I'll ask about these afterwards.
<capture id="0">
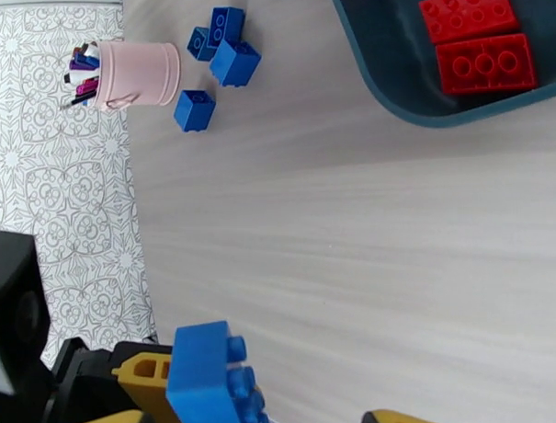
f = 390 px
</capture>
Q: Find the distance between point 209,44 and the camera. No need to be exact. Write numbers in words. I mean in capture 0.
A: Three hundred ninety-one millimetres.
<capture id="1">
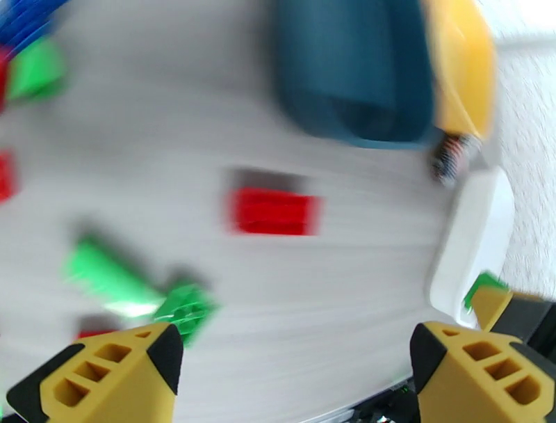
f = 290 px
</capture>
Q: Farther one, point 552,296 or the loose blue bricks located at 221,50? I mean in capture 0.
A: The loose blue bricks located at 221,50.
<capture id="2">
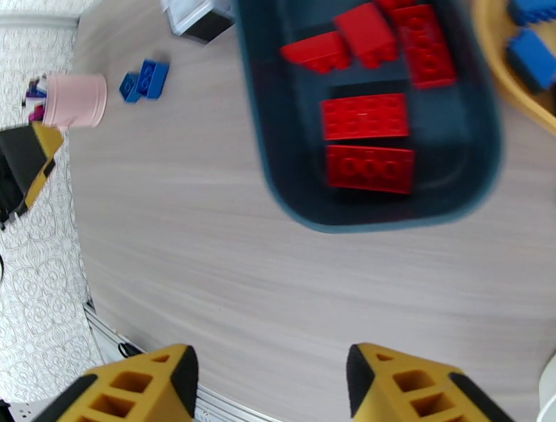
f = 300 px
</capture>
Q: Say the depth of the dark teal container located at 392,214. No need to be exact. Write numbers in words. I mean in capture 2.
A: One hundred eighty-four millimetres.
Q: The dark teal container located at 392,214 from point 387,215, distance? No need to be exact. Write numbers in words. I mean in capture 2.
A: Four millimetres.
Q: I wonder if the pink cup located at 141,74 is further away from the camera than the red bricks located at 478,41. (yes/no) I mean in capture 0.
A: Yes.
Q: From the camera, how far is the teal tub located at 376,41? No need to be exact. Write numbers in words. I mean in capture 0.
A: Two hundred twenty-three millimetres.
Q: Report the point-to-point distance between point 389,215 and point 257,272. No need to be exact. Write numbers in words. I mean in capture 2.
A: One hundred sixty-nine millimetres.
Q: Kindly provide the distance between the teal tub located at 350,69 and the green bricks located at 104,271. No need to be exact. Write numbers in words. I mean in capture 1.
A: Two hundred seventy-one millimetres.
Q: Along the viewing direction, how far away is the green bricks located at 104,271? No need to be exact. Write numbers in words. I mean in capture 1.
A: One hundred forty-eight millimetres.
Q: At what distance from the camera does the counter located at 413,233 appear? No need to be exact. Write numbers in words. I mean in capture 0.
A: Two hundred seventy-four millimetres.
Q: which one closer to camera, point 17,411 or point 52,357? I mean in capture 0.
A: Point 17,411.
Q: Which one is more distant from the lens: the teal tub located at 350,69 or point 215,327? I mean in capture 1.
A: The teal tub located at 350,69.
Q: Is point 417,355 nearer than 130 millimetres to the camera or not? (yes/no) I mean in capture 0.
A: No.
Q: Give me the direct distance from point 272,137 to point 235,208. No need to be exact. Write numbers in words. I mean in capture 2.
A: One hundred seventeen millimetres.
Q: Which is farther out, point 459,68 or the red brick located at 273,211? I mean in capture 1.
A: Point 459,68.
